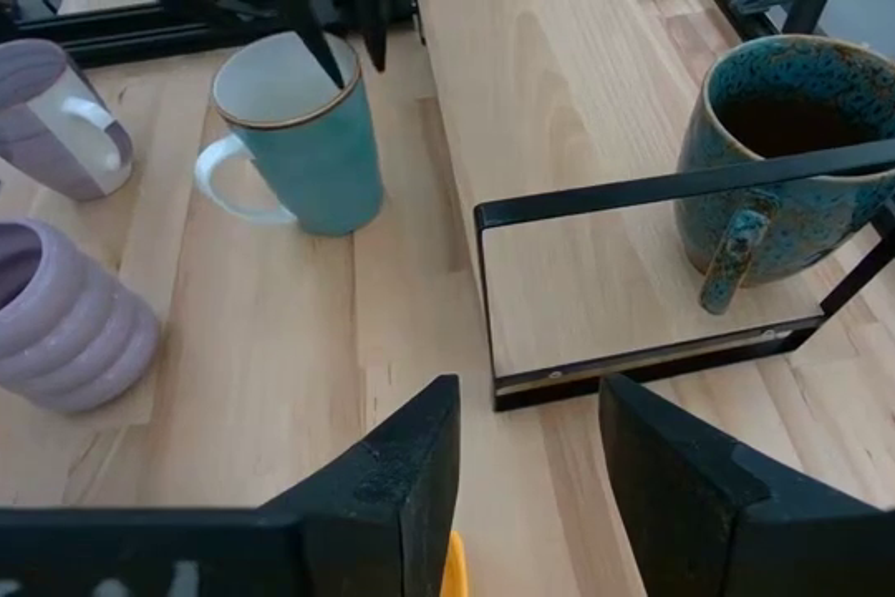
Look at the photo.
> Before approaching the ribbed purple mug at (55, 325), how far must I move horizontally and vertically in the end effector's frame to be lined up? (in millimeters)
left 248, then down 60
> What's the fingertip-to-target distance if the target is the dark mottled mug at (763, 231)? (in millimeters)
163
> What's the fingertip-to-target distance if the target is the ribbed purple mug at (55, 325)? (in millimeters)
310
